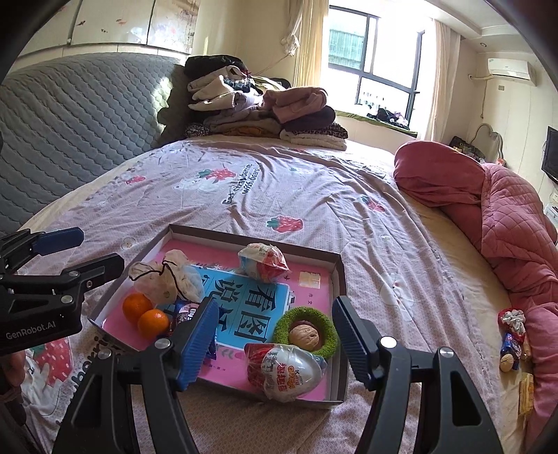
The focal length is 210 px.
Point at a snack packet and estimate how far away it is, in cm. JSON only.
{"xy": [262, 262], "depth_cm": 27.3}
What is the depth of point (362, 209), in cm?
49.7
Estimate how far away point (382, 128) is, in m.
2.243
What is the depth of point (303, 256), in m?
0.336
